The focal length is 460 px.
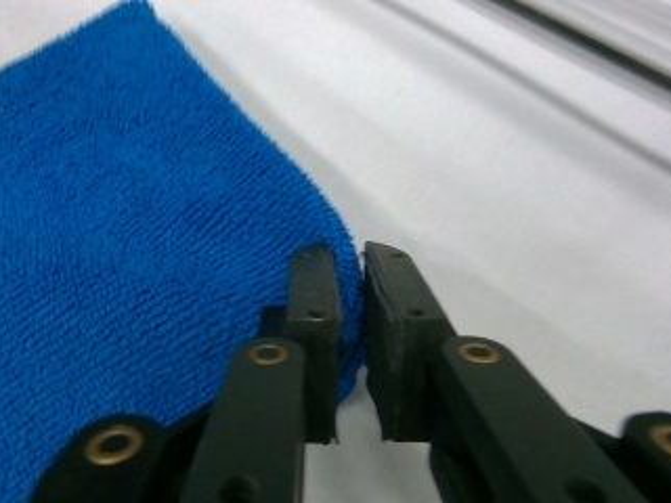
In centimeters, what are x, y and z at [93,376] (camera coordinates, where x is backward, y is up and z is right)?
(-9.5, -2.7, -5.2)

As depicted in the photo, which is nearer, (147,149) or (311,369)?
(311,369)

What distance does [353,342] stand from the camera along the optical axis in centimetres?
9.3

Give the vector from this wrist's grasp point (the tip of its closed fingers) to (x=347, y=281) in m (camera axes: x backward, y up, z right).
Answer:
(0.015, 0.000, 0.001)

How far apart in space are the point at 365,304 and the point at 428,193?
0.06 m

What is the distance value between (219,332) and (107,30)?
0.409 feet

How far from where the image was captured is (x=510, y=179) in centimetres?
13.8

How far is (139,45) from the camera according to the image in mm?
152

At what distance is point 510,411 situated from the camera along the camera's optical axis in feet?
0.19

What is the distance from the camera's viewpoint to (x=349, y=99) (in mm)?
153

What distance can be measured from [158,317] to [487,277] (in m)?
0.09

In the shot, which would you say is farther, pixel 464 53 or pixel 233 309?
pixel 464 53

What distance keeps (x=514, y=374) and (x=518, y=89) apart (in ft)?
0.39

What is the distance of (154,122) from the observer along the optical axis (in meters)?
0.14

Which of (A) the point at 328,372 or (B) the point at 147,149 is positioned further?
(B) the point at 147,149

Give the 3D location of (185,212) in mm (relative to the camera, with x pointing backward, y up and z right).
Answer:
(-118, 10, -40)

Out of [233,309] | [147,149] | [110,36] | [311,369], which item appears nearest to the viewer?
[311,369]

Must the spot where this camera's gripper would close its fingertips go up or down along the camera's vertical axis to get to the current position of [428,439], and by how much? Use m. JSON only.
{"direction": "down", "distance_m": 0.025}

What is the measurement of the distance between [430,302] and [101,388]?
71 mm

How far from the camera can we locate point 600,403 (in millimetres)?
111

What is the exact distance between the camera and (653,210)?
13.2 centimetres

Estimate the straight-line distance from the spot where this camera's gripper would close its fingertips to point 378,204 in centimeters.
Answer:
3.3

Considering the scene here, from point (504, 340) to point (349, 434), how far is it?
0.05 metres

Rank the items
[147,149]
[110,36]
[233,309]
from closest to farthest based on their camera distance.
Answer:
1. [233,309]
2. [147,149]
3. [110,36]

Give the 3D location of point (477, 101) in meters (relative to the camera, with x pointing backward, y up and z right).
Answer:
(-0.151, 0.049, 0.046)

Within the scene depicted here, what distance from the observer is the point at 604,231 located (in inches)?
5.11

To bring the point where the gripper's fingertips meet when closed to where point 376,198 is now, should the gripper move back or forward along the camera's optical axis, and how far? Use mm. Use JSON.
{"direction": "forward", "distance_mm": 24}
